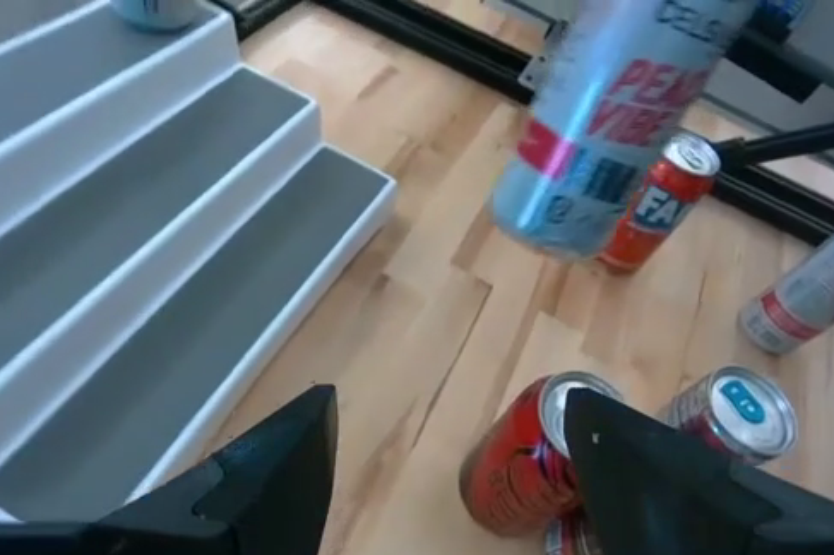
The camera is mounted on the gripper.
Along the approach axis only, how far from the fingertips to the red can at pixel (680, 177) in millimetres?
approximately 344mm
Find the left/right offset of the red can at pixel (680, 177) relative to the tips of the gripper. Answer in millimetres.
right 205mm
